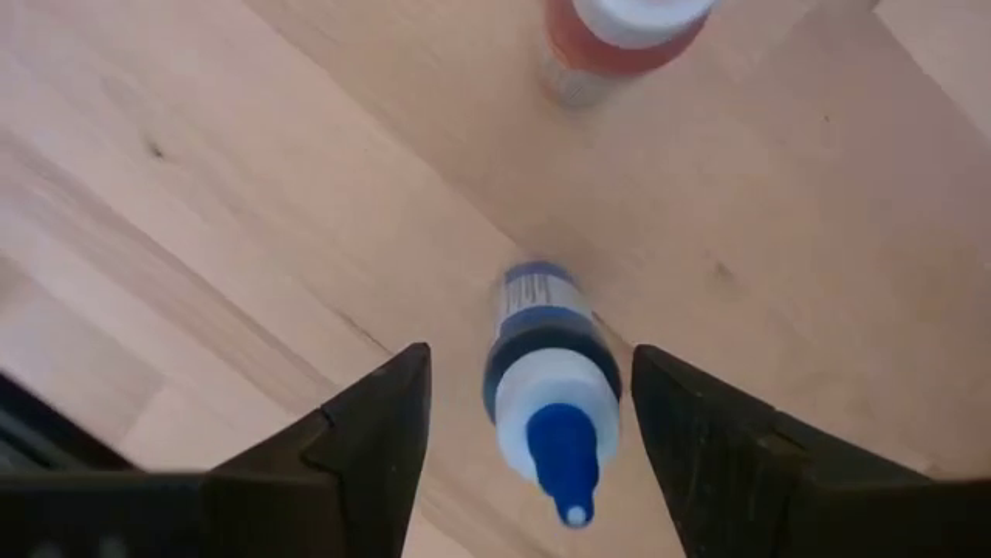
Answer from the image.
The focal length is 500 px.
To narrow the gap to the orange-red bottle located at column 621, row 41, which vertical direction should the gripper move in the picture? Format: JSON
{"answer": "up"}
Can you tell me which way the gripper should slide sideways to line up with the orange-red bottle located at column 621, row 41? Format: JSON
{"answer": "right"}
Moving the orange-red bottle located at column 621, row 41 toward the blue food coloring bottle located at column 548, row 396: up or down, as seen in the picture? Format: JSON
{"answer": "down"}
